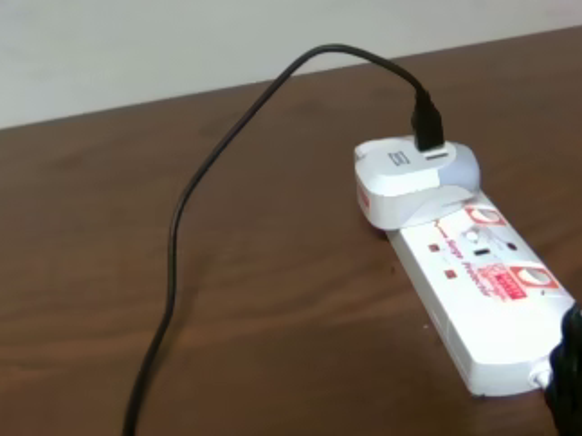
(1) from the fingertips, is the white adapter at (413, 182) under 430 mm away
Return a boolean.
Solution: True
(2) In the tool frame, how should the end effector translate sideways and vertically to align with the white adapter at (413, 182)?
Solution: Right 90 mm, down 70 mm
